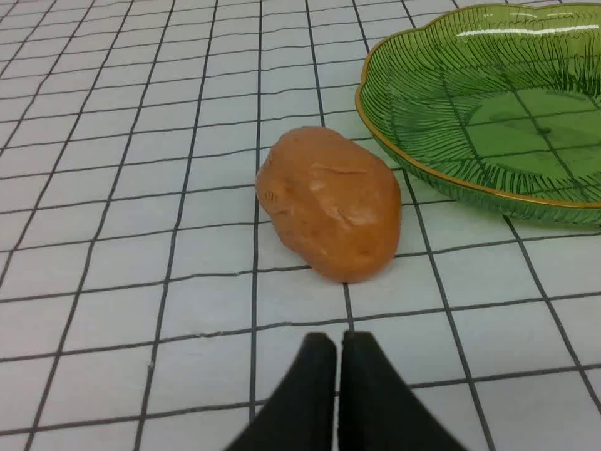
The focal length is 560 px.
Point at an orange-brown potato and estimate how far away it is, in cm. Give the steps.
Position in the image: (330, 204)
Edge pixels: (270, 150), (394, 254)
Size in pixels = √((394 - 270)² + (254 - 150)²) = 162 px
Real size ≈ 8.3 cm
Depth = focal length · real size / size in pixels = 560 · 8.3 / 162 = 28.7 cm
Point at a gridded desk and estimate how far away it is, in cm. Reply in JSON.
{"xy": [79, 188], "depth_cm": 37.1}
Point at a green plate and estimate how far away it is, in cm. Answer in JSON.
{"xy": [543, 113], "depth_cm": 39.7}
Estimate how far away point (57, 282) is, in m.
0.31
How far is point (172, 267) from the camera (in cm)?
31.1
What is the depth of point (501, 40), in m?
0.44
